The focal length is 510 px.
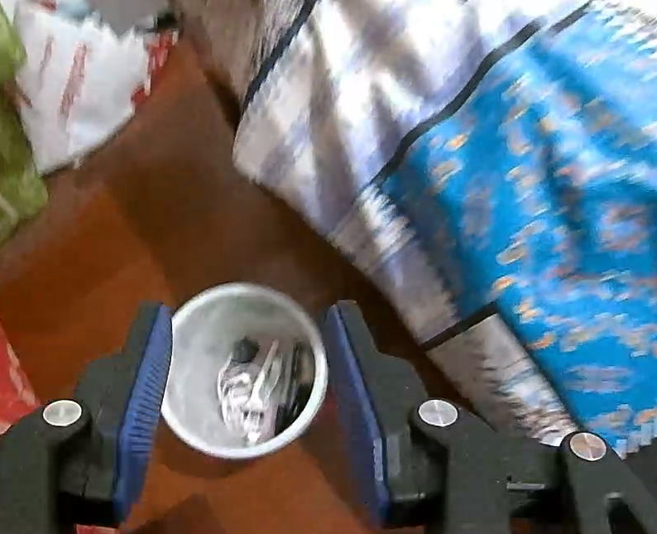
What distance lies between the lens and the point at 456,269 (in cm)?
32.0

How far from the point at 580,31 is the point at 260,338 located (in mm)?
535

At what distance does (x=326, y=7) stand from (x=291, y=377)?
48.1 cm

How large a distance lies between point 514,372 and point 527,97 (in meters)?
0.167

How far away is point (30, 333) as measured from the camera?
29.72 inches

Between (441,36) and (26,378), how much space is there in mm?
777

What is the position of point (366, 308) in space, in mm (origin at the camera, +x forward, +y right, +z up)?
(718, 53, -58)

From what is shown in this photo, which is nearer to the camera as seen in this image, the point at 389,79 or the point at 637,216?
the point at 637,216

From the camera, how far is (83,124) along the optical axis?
81.3cm

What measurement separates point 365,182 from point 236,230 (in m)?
0.465

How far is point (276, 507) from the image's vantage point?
2.085ft

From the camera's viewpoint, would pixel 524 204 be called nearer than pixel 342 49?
Yes

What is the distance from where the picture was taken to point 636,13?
27.9 centimetres

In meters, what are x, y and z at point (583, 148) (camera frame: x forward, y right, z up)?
(0.260, 0.148, 0.061)

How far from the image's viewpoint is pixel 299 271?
0.746m

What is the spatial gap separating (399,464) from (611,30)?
0.324 meters

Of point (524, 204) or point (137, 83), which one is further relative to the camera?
point (137, 83)

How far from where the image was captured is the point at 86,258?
0.792 meters

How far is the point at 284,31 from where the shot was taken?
1.023ft

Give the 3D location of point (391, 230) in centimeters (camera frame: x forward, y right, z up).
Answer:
(35.4, 4.4, 2.4)

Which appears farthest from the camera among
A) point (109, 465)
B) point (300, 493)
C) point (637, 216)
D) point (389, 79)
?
point (300, 493)

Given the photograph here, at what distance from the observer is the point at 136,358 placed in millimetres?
94

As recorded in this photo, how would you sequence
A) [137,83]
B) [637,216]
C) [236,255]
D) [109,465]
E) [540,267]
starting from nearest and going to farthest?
1. [109,465]
2. [637,216]
3. [540,267]
4. [236,255]
5. [137,83]
